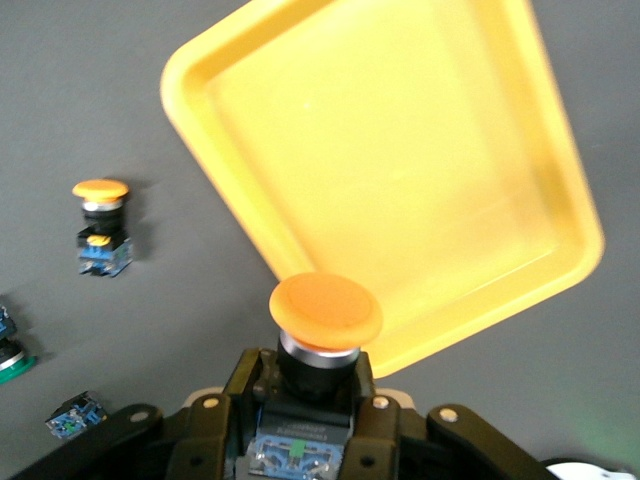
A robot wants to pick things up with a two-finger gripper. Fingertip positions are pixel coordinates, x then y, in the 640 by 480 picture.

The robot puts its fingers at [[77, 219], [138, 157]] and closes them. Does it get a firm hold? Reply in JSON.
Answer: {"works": false, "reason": "slips"}

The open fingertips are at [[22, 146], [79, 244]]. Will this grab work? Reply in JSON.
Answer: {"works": false, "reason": "finger_hits_object"}

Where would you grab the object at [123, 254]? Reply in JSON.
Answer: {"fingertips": [[77, 223], [136, 228]]}

